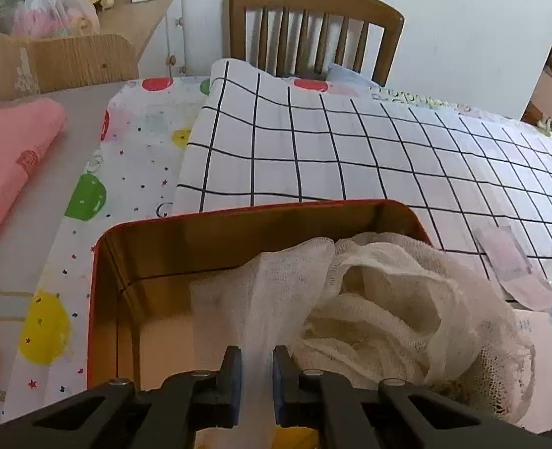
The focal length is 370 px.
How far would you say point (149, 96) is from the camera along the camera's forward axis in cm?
40.0

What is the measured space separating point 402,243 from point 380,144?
20.5cm

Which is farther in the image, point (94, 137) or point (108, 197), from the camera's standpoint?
point (94, 137)

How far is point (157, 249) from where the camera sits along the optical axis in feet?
0.669

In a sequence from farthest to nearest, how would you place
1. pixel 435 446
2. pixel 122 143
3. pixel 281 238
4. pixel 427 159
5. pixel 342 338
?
pixel 427 159 → pixel 122 143 → pixel 281 238 → pixel 342 338 → pixel 435 446

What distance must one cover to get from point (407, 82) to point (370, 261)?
115.9 centimetres

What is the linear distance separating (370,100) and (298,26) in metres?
0.652

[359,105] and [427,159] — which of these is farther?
[359,105]

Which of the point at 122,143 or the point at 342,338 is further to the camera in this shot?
the point at 122,143

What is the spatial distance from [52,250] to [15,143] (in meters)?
0.144

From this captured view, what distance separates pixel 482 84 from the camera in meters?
1.143

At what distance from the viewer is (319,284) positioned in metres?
0.180

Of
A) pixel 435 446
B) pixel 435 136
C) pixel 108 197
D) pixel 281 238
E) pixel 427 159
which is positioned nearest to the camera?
pixel 435 446

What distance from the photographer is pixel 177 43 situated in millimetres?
808

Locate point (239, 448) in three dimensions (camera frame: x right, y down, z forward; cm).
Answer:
(-1.4, 9.1, 13.2)

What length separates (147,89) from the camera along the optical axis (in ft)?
1.356

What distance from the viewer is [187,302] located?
0.232 m

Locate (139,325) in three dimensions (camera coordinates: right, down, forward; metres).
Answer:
(-0.085, 0.062, 0.215)

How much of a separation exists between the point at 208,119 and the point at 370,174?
0.156 meters

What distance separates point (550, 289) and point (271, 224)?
0.859 ft

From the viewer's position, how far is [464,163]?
1.210ft

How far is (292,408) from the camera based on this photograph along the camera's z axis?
91 millimetres

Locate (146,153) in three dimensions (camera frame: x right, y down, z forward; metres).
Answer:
(-0.119, -0.068, 0.325)
